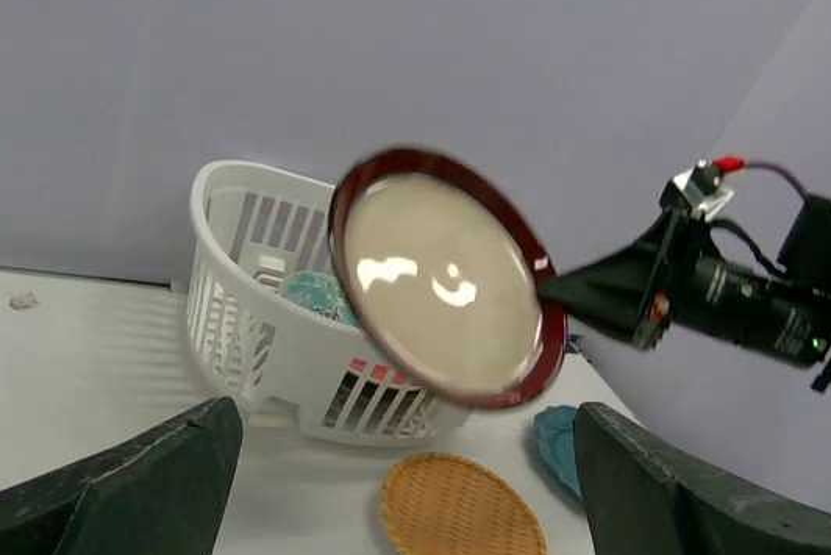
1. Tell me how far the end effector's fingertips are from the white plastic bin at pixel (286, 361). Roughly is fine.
43 cm
